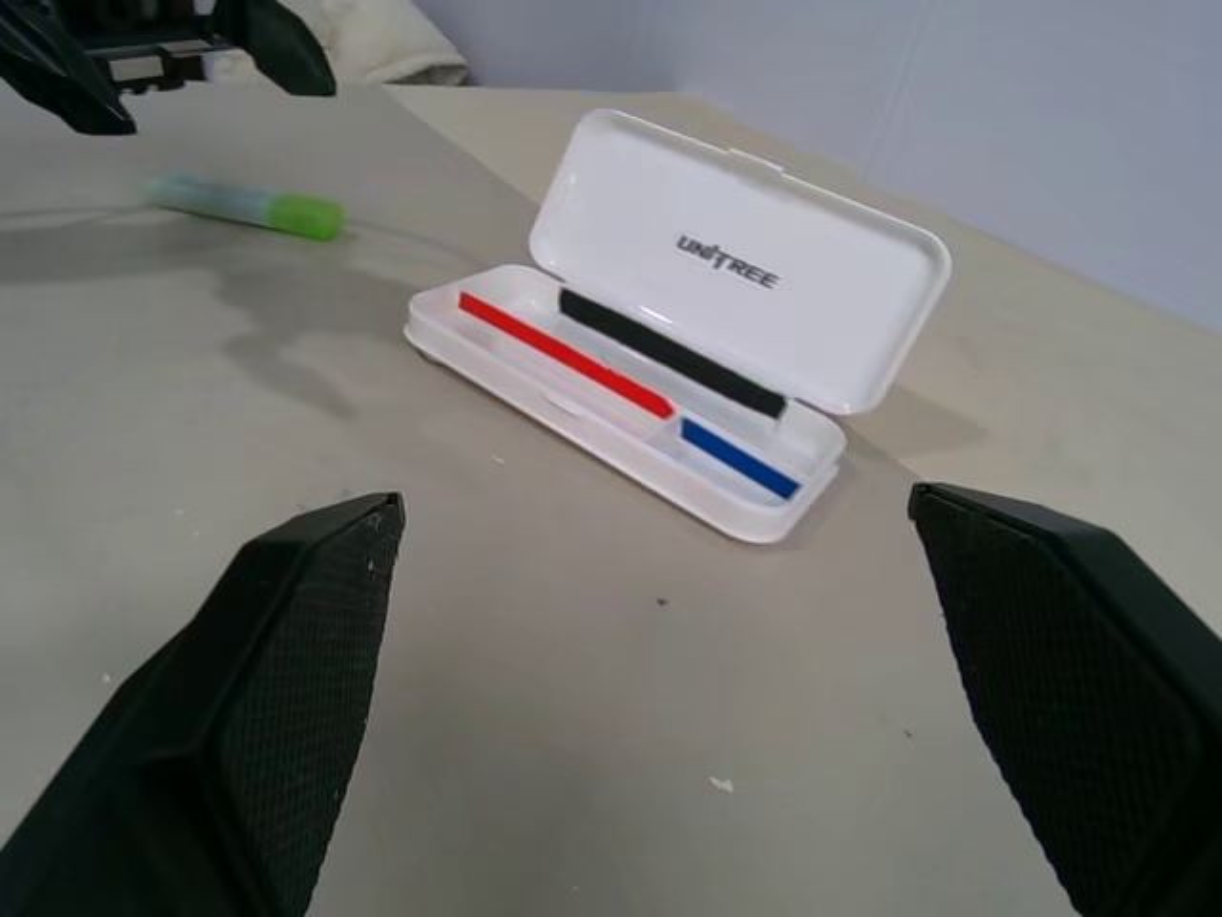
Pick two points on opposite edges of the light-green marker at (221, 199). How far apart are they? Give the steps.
Real size ≈ 11.1 cm
Opposite edges: (153, 185), (344, 225)
Apparent size = √((344 - 153)² + (225 - 185)²) = 195 px
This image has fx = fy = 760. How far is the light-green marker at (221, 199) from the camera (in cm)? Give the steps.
Distance from the camera = focal length × real size / apparent size = 760 × 11.1 / 195 = 43.3 cm
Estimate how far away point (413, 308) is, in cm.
33.6
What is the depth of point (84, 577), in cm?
22.4
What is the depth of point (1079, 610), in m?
0.07
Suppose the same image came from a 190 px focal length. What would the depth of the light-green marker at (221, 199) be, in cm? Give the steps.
Distance from the camera = focal length × real size / apparent size = 190 × 11.1 / 195 = 10.8 cm
